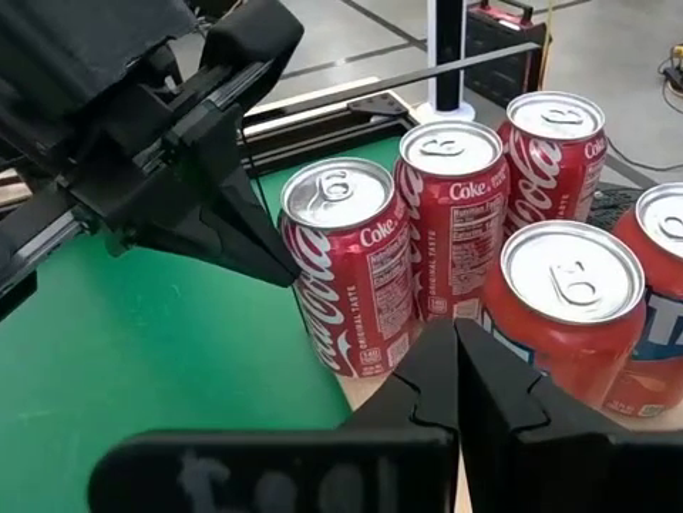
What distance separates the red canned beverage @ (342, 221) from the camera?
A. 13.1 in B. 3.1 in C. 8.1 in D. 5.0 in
C. 8.1 in
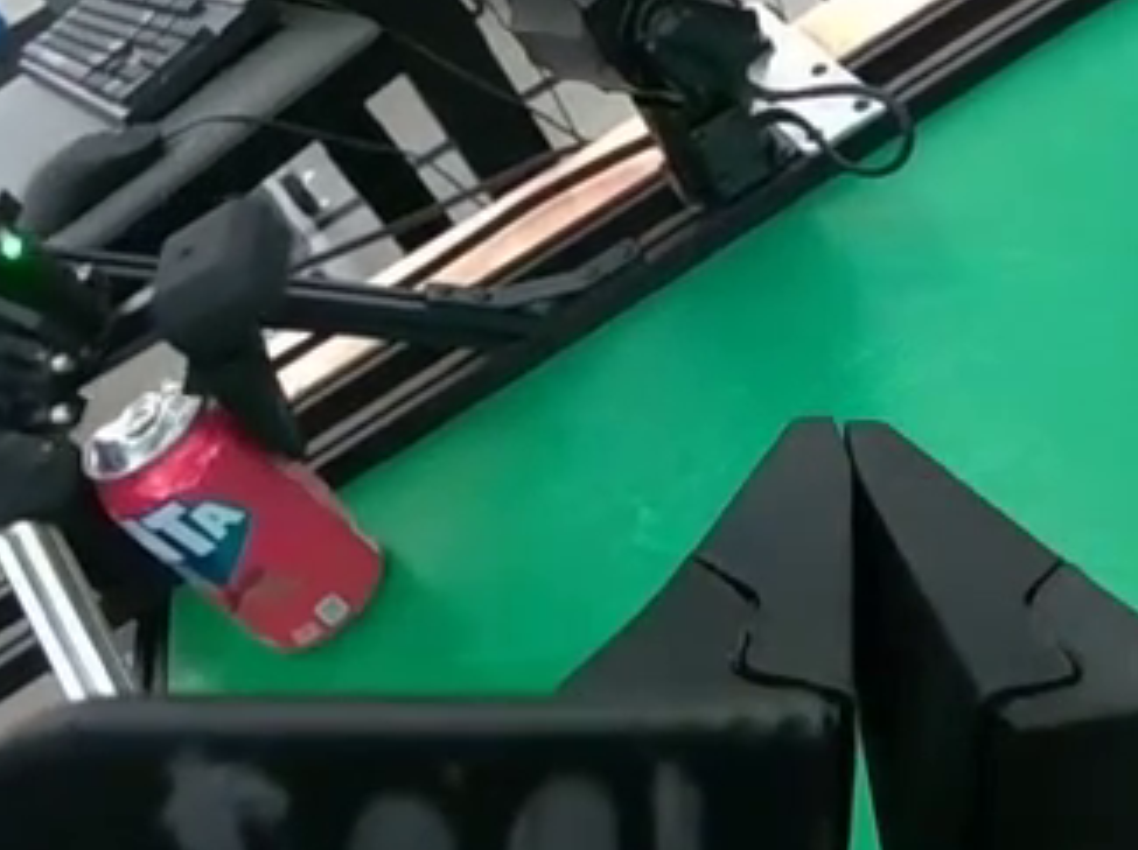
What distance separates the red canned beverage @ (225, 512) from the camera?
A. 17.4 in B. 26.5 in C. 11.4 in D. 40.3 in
A. 17.4 in
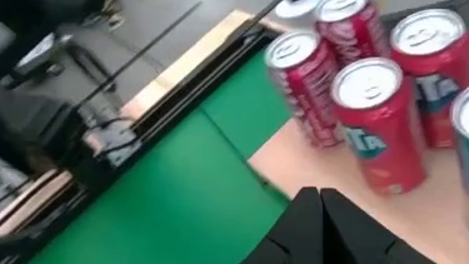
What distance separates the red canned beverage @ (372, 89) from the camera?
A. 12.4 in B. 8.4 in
A. 12.4 in
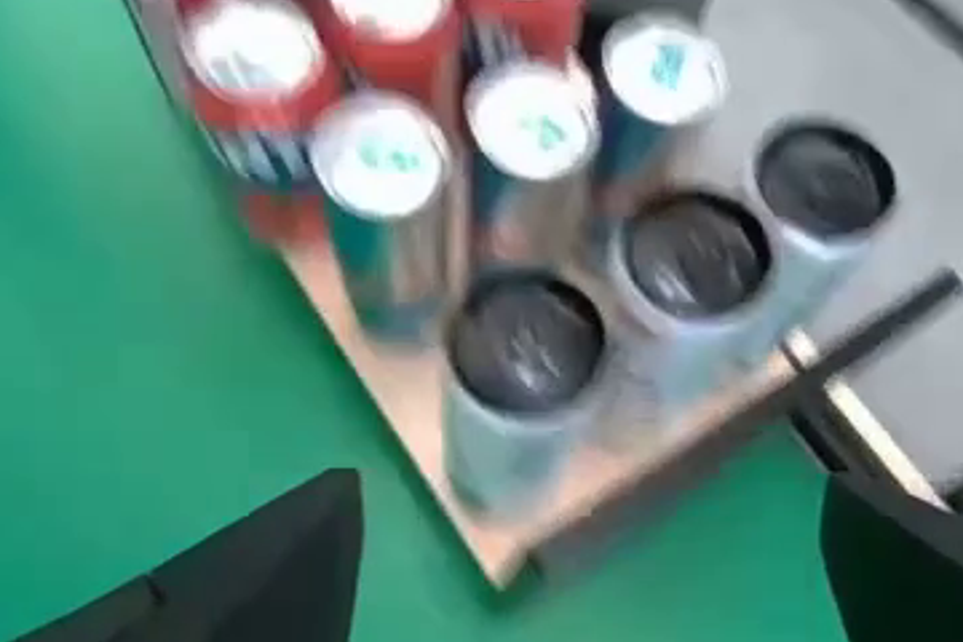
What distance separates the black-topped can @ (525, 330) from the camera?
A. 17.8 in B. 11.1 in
B. 11.1 in
